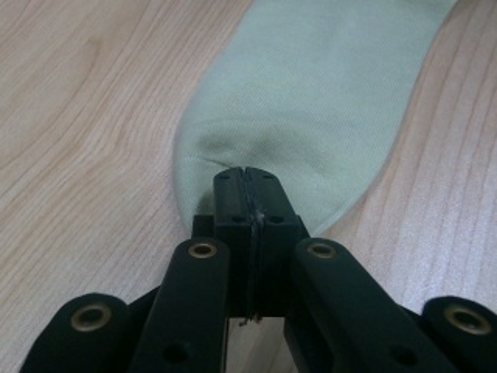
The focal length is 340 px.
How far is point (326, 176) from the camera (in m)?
0.099
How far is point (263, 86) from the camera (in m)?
0.119
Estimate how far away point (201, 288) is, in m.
0.060
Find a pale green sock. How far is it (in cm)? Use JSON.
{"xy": [297, 108], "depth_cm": 11.1}
